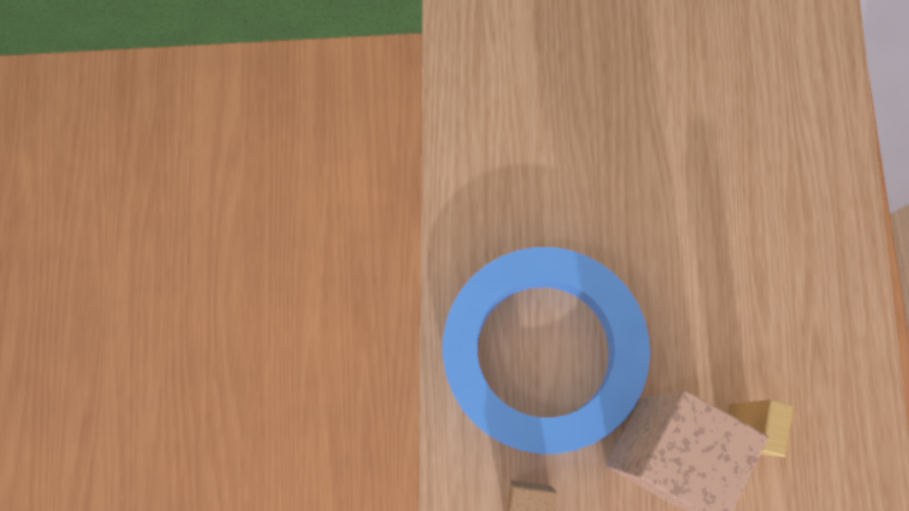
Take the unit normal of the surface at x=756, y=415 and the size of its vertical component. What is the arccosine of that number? 90 degrees
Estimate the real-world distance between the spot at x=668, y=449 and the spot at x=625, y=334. 4 inches
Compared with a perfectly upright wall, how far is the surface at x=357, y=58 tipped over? 90 degrees
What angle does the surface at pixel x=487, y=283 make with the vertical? 90 degrees
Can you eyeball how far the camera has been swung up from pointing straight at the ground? 12 degrees
